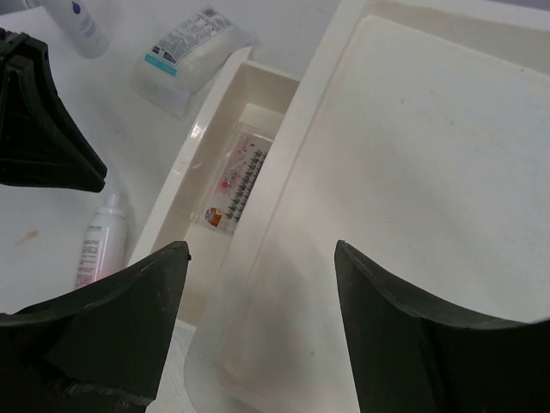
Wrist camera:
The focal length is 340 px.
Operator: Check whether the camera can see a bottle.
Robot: yes
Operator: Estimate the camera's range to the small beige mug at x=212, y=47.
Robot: I can't tell, because I don't see any small beige mug.
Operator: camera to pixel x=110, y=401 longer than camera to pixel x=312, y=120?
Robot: no
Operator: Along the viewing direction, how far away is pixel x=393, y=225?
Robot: approx. 19.0 cm
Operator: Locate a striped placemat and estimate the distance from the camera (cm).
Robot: This image doesn't seem to have a striped placemat in it.
